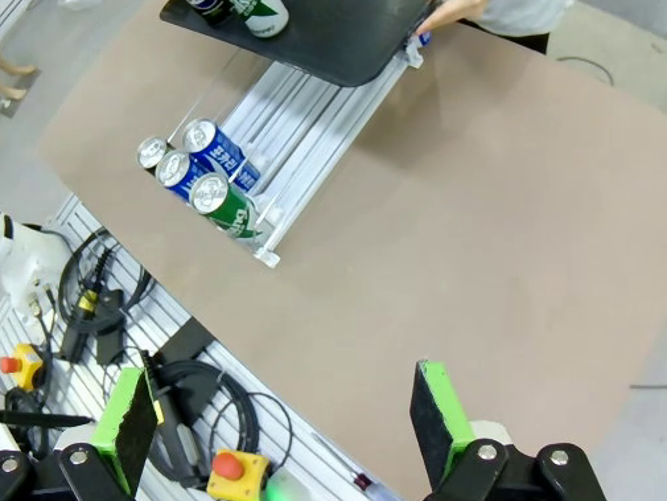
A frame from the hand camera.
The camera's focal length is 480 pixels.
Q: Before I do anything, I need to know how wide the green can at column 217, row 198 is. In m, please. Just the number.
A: 0.048
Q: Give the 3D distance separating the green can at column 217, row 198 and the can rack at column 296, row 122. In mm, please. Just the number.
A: 230
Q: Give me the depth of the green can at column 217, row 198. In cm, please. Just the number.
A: 54.6
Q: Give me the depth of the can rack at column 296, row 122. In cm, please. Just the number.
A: 71.6
